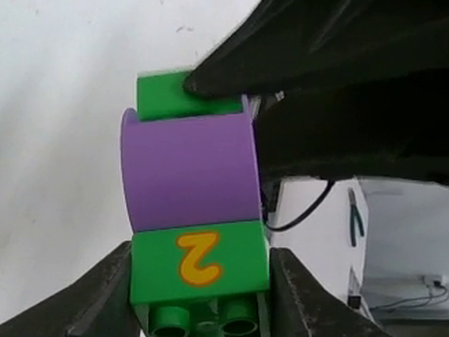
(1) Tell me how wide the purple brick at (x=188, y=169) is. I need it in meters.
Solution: Approximately 0.031 m.
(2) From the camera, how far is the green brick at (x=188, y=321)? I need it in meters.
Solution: Roughly 0.124 m.
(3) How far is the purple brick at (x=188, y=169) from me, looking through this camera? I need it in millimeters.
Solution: I'd say 126 mm.
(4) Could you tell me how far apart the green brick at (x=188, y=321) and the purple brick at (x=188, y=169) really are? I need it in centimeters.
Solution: Around 3.5 cm.
